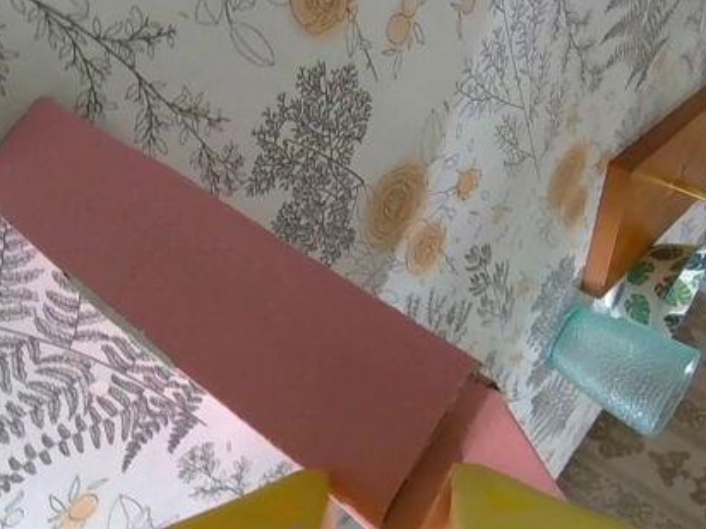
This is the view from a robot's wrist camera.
1. Distance between pixel (316, 41) and pixel (684, 206) please
Report lengths in inches.
19.7 inches
2. From where this photo was taken, how far away is pixel (487, 445)? Report lengths in inches.
4.0 inches
3. What is the depth value of pixel (684, 206)? Report lengths in inches.
23.7 inches
4. please estimate depth for pixel (664, 225)
Report lengths in inches.
22.6 inches
